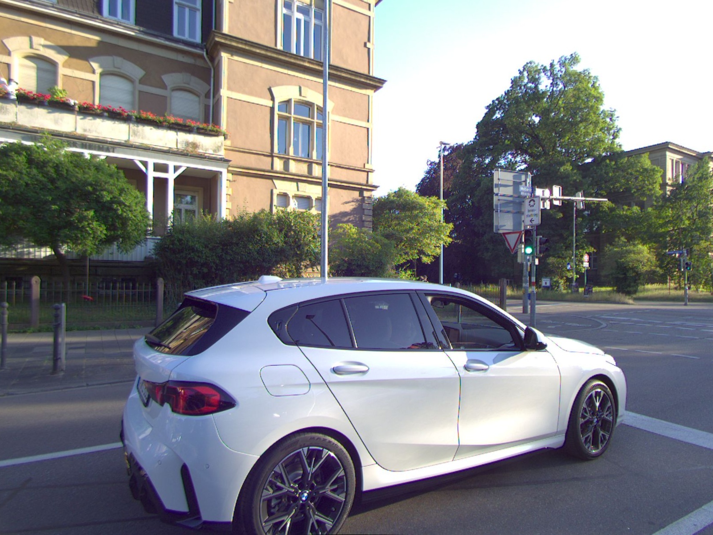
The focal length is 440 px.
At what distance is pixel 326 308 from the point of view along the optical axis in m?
2.65

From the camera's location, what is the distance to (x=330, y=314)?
8.83 feet

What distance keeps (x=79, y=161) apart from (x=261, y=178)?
23.2 ft

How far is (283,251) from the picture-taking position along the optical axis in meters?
15.3

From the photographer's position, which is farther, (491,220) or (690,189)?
(690,189)

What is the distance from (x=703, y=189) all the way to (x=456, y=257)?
27893 mm

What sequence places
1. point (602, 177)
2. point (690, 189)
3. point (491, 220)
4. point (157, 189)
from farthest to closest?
point (602, 177)
point (690, 189)
point (491, 220)
point (157, 189)

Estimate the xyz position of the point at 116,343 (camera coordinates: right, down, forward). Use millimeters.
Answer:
(-5154, 1571, 9390)

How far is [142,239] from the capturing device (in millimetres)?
13888

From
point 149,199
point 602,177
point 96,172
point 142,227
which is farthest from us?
point 602,177

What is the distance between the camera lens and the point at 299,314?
2.59 m

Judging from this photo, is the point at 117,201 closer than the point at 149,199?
Yes

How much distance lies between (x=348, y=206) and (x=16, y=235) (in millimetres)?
12976

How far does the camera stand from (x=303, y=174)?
773 inches

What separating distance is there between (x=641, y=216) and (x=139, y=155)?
47100mm

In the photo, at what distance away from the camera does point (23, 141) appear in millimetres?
12106

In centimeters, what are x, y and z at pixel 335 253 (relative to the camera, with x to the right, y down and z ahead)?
(-75, -49, 1571)

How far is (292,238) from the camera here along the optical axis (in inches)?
625

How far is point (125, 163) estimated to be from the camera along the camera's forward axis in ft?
56.3

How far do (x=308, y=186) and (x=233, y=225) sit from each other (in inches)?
251

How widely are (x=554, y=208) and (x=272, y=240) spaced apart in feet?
128

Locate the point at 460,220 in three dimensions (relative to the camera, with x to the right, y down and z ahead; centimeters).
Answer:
(1436, -630, 6055)

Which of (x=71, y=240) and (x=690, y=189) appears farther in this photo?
(x=690, y=189)
